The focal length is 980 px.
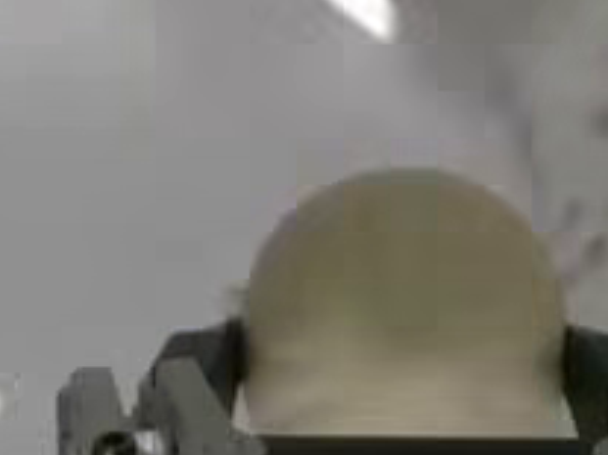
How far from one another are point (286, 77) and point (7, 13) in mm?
103

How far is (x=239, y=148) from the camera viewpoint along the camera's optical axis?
14.40 inches

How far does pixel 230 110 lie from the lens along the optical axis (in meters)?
0.364

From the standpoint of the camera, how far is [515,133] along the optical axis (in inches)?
14.91

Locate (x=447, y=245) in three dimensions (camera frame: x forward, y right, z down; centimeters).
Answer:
(23.6, 3.5, 0.4)

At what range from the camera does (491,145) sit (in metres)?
0.378

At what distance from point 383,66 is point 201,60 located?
0.069m

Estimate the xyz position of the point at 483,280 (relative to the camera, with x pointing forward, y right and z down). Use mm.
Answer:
(235, 43, 12)

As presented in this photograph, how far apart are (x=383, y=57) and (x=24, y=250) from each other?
0.492ft

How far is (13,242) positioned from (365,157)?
0.434 ft

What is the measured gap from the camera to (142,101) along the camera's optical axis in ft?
1.177

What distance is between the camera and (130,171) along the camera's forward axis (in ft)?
1.184

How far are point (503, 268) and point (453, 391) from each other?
0.103ft

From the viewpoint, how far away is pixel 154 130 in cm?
36.1

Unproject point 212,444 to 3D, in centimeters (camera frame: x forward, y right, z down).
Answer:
(15.9, -1.4, 3.4)

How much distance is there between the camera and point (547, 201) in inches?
15.06

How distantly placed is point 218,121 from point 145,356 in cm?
9.0

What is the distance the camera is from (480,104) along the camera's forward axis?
0.375 m
